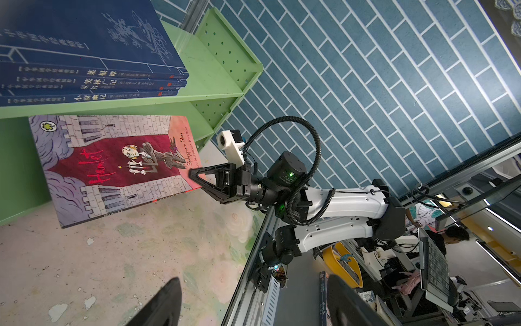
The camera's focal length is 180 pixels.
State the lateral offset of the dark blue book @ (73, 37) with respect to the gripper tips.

left by 13.0 cm

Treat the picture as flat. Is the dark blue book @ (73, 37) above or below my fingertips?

above

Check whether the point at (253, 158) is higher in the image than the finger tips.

yes

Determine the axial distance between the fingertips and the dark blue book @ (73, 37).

about 10.4 cm

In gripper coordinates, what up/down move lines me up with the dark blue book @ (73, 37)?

up by 11.4 cm

